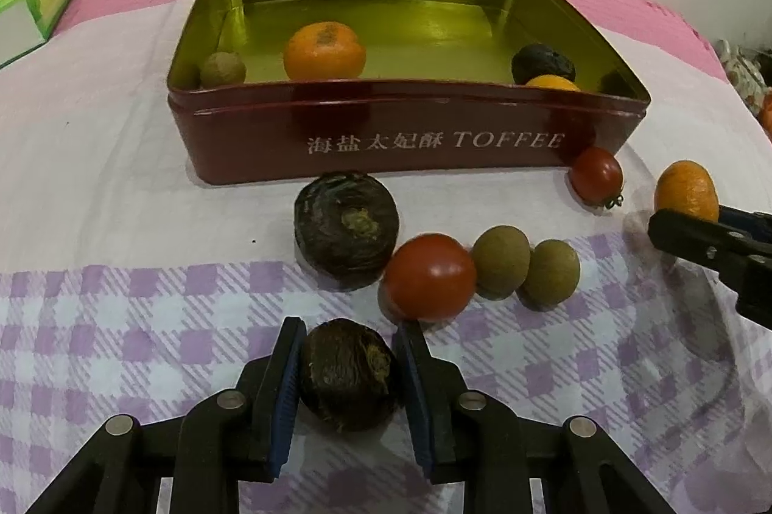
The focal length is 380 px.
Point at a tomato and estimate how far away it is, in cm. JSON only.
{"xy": [430, 277], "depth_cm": 11.6}
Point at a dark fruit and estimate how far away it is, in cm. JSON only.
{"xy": [349, 370], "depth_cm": 9.7}
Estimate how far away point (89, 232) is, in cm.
14.1
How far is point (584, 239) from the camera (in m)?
0.153
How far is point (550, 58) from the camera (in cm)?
17.1
